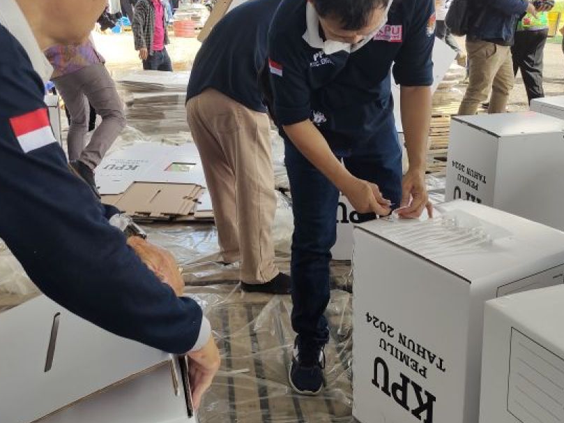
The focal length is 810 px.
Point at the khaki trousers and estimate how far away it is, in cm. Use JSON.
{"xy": [236, 179], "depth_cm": 313.2}
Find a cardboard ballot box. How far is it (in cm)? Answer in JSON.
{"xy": [520, 166], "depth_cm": 307.2}
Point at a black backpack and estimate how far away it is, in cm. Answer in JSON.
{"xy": [463, 3], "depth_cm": 470.1}
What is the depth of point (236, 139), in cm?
309.7
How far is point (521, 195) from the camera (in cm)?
311.7
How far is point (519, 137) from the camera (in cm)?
304.3
